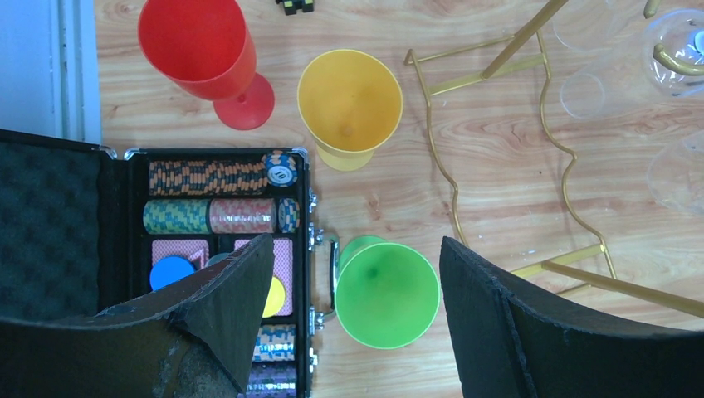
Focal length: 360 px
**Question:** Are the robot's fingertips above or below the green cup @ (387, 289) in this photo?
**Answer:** In the photo, the robot's fingertips are above the green cup @ (387, 289).

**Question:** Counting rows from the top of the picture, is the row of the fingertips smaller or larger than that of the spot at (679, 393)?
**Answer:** The row number is smaller for the fingertips.

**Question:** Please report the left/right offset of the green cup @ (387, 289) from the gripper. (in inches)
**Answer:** Best guess: 1.1 inches right.

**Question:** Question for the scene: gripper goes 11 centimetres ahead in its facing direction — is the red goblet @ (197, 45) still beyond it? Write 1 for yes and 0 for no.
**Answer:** 1

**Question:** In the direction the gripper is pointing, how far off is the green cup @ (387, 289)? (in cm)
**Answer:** Roughly 7.4 centimetres.

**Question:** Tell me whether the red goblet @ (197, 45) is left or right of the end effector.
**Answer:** left

